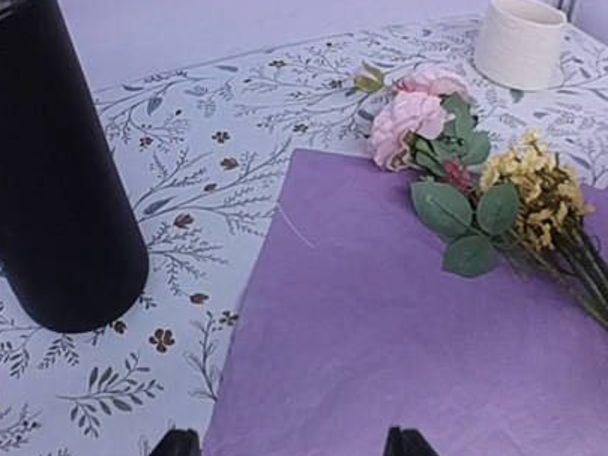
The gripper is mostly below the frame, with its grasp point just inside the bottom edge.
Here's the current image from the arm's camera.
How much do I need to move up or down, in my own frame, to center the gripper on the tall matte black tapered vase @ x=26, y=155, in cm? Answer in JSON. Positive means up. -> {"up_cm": 1.0}
